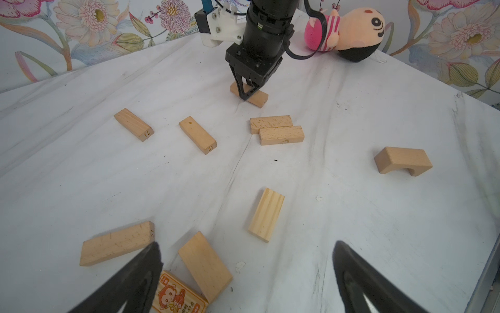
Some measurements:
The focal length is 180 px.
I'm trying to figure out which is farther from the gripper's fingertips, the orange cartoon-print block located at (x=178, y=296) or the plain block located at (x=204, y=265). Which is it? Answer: The orange cartoon-print block.
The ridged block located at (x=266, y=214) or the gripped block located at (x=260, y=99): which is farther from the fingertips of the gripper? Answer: The gripped block.
